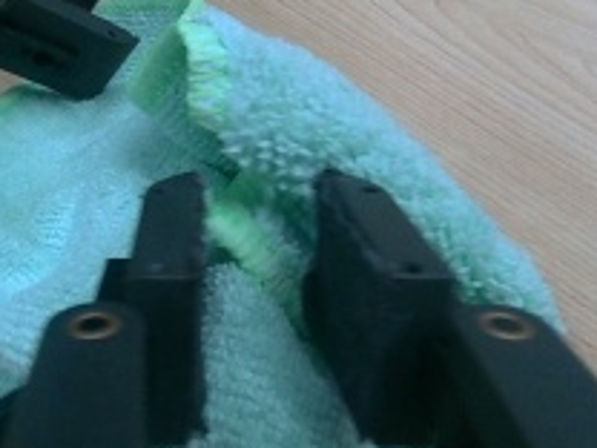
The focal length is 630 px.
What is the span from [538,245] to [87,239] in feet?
0.369

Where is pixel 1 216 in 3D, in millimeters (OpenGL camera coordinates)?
(-73, 2, -146)

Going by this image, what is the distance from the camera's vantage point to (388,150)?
0.114m

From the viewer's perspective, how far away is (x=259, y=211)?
11.3 cm

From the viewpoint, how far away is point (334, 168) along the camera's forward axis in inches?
4.29

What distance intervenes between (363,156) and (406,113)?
87 mm

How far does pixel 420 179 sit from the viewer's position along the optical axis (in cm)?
11.2

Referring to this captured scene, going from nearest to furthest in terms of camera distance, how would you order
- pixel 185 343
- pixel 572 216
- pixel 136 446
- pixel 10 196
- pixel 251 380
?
pixel 136 446
pixel 185 343
pixel 251 380
pixel 10 196
pixel 572 216

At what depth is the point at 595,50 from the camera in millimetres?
215

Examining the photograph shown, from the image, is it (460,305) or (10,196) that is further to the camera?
(10,196)

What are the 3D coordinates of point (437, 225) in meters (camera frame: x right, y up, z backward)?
(0.022, 0.000, -0.106)

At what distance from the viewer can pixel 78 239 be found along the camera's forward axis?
13.8 cm

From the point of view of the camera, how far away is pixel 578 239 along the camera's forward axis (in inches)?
6.75

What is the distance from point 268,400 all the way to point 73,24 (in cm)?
11.3

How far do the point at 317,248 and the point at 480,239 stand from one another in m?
0.029

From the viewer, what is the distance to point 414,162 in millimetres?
116

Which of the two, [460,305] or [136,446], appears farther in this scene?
[460,305]

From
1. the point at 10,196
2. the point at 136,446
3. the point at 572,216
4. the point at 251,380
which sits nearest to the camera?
the point at 136,446

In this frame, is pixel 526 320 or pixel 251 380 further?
pixel 251 380

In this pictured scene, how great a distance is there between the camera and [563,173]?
0.184m

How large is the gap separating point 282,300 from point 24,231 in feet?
0.238

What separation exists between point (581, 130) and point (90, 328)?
6.61 inches

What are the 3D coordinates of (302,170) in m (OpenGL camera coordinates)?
(0.000, 0.009, -0.109)
